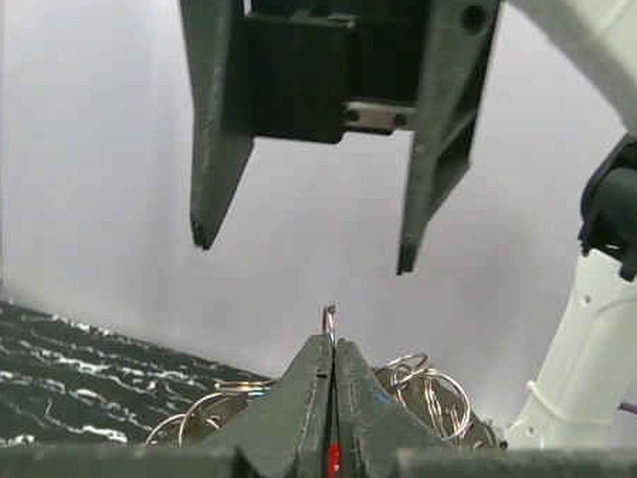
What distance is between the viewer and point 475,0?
176mm

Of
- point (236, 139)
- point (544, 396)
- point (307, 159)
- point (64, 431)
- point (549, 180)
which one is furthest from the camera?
point (307, 159)

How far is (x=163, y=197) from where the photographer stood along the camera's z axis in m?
0.787

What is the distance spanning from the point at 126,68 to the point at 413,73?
24.72 inches

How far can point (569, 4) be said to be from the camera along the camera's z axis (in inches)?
11.60

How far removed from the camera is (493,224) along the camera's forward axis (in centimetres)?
69.4

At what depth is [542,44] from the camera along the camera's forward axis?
2.073ft

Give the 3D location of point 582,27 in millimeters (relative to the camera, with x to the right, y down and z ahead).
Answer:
(144, -115, 305)

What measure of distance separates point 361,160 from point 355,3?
0.508 m

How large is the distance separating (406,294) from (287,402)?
2.165ft

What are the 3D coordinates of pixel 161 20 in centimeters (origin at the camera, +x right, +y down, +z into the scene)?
(-19.7, -27.3, 72.5)

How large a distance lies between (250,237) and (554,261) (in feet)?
1.312

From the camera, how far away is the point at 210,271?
0.798m

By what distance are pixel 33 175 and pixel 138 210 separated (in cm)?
17.5

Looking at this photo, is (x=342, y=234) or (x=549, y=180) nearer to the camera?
(x=549, y=180)

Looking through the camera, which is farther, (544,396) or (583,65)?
(544,396)

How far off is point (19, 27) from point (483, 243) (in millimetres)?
683

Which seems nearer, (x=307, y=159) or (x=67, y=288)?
(x=307, y=159)

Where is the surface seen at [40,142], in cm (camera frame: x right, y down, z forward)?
(-39.7, -13.7, 81.8)

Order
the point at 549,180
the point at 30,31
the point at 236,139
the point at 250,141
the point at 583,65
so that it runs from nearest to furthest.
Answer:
the point at 236,139
the point at 250,141
the point at 583,65
the point at 549,180
the point at 30,31

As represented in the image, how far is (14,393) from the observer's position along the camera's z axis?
64.5cm

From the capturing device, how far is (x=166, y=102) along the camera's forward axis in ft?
2.463

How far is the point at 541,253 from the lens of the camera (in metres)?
0.690
